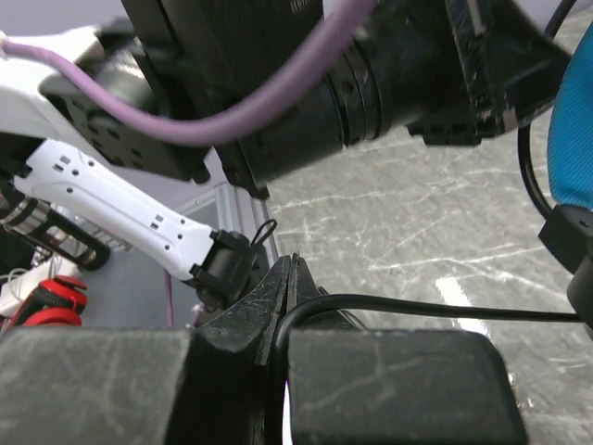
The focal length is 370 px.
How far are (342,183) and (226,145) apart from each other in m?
0.469

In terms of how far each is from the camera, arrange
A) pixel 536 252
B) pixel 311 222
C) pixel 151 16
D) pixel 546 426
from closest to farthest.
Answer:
1. pixel 151 16
2. pixel 546 426
3. pixel 536 252
4. pixel 311 222

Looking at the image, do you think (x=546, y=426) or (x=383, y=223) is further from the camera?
(x=383, y=223)

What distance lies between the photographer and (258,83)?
0.435 ft

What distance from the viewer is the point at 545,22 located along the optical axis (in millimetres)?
655

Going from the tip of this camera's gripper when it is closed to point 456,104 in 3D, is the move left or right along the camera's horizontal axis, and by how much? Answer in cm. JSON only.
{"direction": "right", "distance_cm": 8.1}

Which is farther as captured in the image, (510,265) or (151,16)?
(510,265)

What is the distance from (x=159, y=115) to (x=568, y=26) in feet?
2.490

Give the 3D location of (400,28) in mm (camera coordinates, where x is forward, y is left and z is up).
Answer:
(166, -45, 88)

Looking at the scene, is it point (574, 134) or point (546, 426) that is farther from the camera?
point (546, 426)

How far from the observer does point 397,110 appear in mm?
176

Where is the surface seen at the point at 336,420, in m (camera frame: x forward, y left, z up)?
(0.029, -0.003, -0.016)

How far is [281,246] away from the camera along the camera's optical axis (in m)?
0.596

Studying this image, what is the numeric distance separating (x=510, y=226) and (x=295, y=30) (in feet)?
1.445

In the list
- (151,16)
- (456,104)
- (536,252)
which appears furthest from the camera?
(536,252)

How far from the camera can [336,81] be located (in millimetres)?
162

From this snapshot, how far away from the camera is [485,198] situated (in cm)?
50.0

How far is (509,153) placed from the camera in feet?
1.729

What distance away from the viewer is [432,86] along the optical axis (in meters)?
0.176

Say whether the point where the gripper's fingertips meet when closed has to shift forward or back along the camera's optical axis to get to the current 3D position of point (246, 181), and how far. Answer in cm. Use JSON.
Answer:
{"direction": "forward", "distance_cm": 3.4}

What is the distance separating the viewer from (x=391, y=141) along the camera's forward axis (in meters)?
0.636

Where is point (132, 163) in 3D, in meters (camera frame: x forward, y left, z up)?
(0.196, 0.093, 0.031)

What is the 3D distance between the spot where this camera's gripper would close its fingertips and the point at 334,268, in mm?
389

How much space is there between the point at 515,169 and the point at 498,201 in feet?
0.200

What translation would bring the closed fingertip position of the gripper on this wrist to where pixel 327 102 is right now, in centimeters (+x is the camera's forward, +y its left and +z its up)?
(1.2, -1.6, 7.1)

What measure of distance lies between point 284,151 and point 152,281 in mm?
582

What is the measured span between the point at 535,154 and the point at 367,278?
296 millimetres
